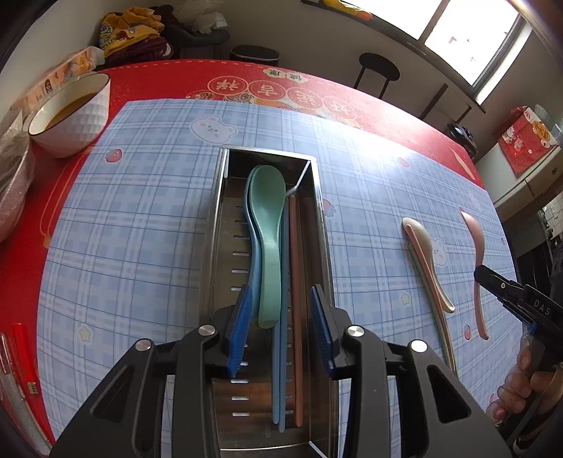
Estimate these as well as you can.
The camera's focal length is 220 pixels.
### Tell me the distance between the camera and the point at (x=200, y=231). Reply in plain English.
The estimated depth of the point at (x=200, y=231) from the camera is 19.3 centimeters.

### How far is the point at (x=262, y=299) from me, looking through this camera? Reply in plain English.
Measured from the camera, the point at (x=262, y=299) is 16.1 centimeters away.

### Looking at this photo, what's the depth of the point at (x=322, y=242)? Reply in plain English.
Looking through the camera, the point at (x=322, y=242) is about 17.2 centimeters away.

